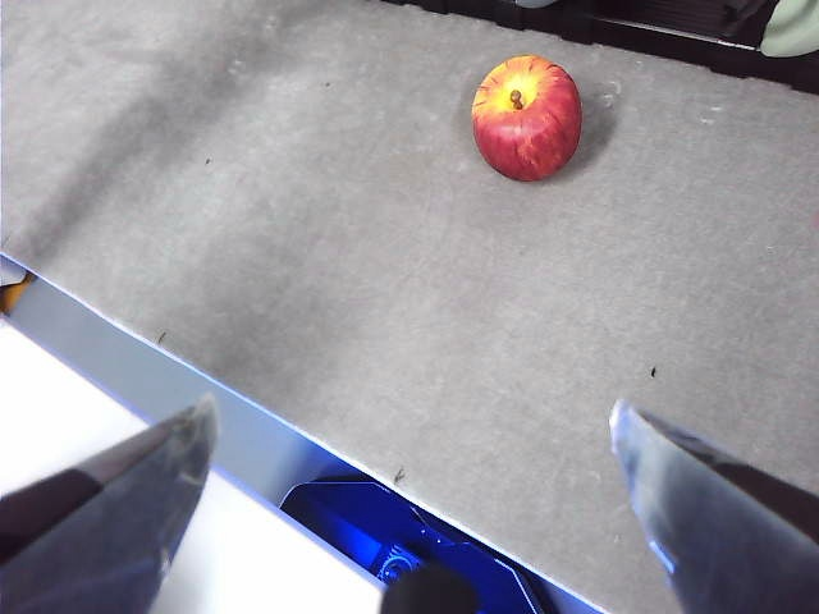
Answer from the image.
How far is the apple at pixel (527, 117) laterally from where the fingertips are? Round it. 7 cm right
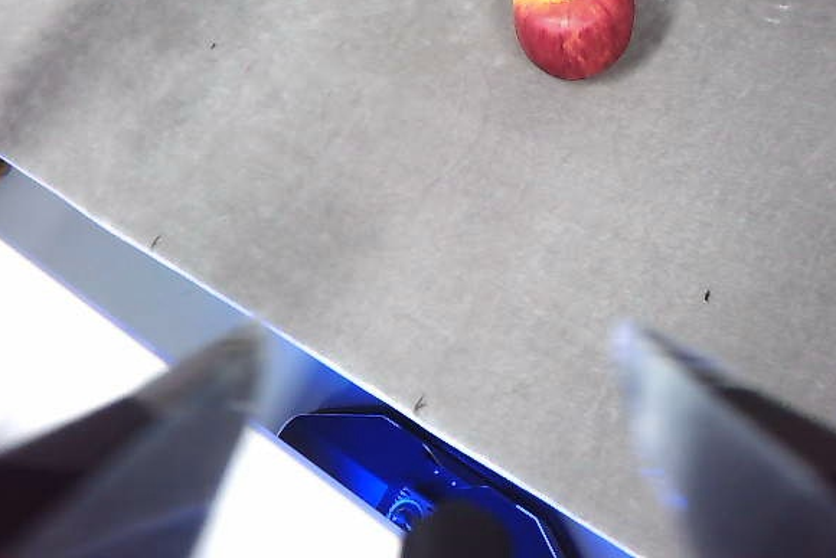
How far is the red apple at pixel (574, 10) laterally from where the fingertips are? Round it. 7 cm right
